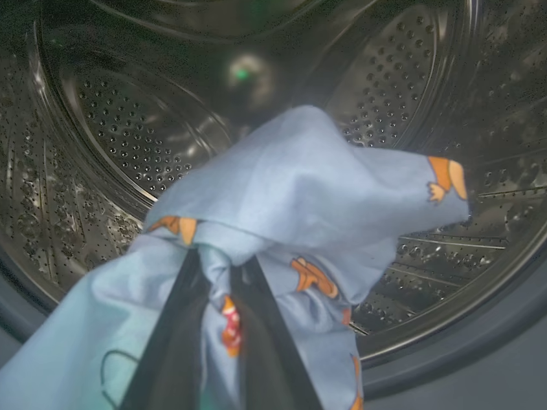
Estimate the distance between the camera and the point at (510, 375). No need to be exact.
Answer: 18 cm.
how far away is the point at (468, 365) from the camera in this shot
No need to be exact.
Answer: 20 cm.
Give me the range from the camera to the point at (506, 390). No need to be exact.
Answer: 18 cm.
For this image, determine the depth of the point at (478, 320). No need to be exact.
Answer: 20 cm.
